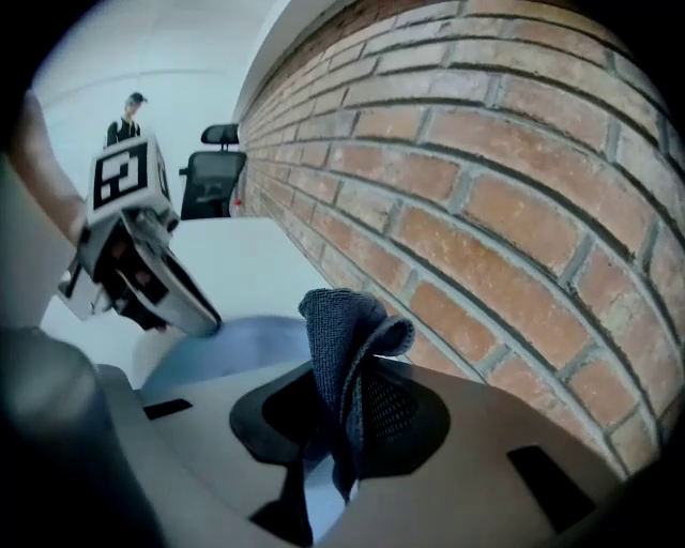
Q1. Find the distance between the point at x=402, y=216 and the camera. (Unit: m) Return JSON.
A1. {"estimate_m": 0.179}

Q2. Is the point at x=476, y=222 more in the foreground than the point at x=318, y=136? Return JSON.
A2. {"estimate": true}

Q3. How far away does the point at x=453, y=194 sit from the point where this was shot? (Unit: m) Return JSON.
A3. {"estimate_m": 0.130}

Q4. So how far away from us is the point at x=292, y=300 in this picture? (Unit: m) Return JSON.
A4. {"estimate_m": 0.261}

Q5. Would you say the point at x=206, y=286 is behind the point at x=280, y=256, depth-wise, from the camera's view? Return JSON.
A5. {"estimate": false}

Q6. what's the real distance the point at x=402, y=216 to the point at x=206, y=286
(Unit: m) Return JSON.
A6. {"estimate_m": 0.313}

